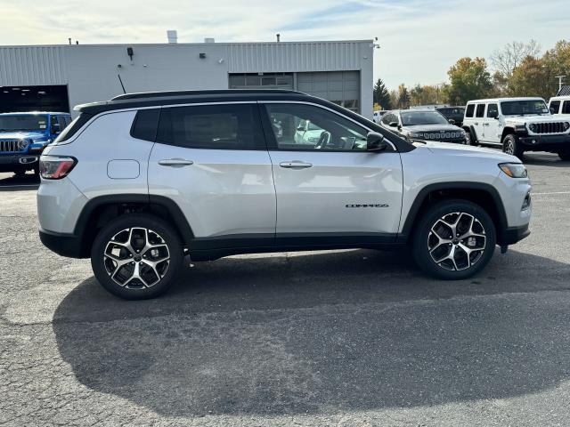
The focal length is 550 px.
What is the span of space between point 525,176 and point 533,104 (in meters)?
14.0

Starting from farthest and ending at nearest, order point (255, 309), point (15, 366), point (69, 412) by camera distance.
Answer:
1. point (255, 309)
2. point (15, 366)
3. point (69, 412)

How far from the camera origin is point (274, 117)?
5.22 metres

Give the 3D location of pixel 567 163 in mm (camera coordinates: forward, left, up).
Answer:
(17047, -8790, 1564)

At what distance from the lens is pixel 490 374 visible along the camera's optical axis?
3555 mm

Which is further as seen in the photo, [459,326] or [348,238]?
[348,238]

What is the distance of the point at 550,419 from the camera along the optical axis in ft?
9.96

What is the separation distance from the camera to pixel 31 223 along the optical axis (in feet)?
29.5

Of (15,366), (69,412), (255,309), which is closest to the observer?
(69,412)

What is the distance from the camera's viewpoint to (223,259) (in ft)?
21.9

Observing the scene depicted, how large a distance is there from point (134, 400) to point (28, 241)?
17.0 feet

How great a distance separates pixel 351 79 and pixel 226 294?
25491mm

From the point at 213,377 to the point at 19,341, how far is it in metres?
1.71

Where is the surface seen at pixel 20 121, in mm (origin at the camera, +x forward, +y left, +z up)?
(15992, 7701, 2688)

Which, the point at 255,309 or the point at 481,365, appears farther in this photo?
the point at 255,309

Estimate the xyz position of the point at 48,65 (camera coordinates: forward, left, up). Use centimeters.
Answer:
(2723, 1174, 736)

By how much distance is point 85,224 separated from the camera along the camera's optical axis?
4.98 m

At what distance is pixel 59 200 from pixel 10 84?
26.2 metres

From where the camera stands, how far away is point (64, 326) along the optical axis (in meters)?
4.54

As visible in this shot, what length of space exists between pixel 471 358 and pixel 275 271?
8.80 feet

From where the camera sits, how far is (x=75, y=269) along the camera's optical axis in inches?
249

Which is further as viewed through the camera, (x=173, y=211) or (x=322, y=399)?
(x=173, y=211)

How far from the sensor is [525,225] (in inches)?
219
